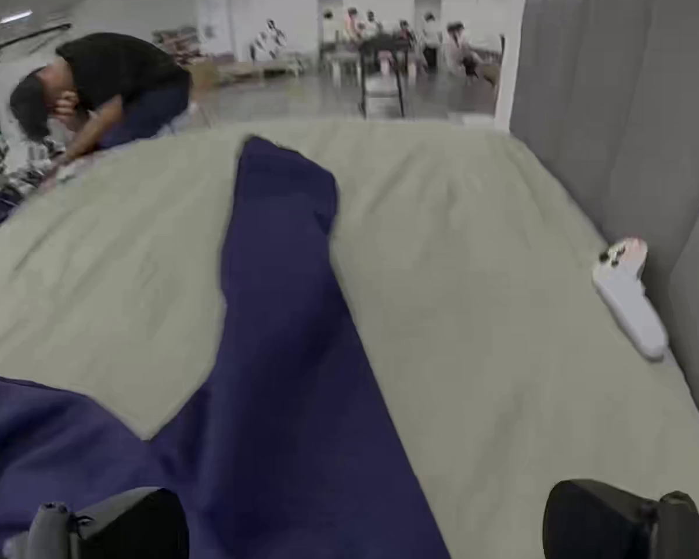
Operator: I need to know which of the surface at [343, 173] and the surface at [169, 475] is farther from the camera. Reply in plain English.
Robot: The surface at [343, 173], I'd say.
Operator: I need to know which of the surface at [307, 314] and the surface at [411, 271] is farther from the camera. Reply in plain English.
Robot: The surface at [411, 271], I'd say.
Operator: I need to know which of the surface at [263, 150] and the surface at [555, 375] is farther from the camera. Reply in plain English.
Robot: The surface at [263, 150], I'd say.
Operator: Between the surface at [307, 314] and the surface at [263, 150], what's the distance? Use inches. Reply in plain English.
Robot: 12.1 inches
Operator: Camera distance of the surface at [372, 544]? Use inches. Reply in plain English.
Robot: The surface at [372, 544] sits about 5.0 inches away.
